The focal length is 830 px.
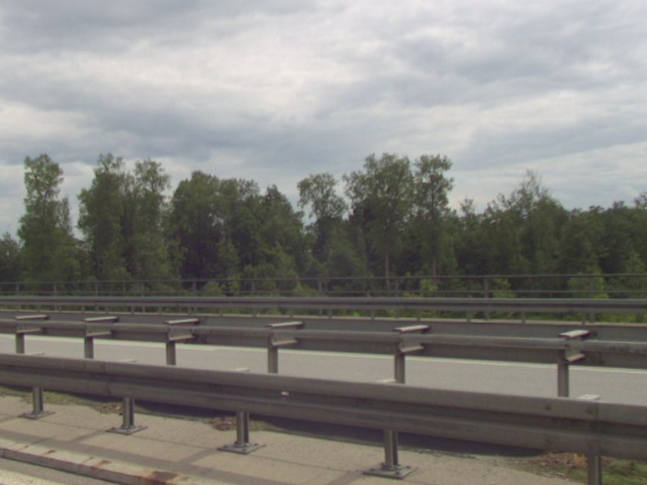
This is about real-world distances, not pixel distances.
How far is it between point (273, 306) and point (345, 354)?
16.1 meters

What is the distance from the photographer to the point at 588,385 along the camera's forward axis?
32.7 feet

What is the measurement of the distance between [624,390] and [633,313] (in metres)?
10.0

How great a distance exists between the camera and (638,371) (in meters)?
6.49

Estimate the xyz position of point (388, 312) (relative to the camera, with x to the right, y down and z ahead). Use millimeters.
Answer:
(1608, 1761, 21848)

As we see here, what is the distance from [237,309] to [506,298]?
25.0 feet

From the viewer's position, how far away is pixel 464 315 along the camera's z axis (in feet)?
68.1

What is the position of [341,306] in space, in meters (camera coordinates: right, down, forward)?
(0.43, 1.70, 22.61)

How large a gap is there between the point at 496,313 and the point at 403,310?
7.71 feet

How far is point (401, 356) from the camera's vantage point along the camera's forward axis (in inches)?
298

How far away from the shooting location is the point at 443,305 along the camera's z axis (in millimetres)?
20998

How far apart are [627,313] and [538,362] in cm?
1287

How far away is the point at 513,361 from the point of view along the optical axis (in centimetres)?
705

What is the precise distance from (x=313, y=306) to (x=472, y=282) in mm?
4210

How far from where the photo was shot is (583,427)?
15.9 feet

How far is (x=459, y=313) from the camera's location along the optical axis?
20843 millimetres

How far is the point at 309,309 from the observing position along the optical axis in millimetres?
23183

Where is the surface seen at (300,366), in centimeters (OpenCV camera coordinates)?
(-35, 175, 1198)
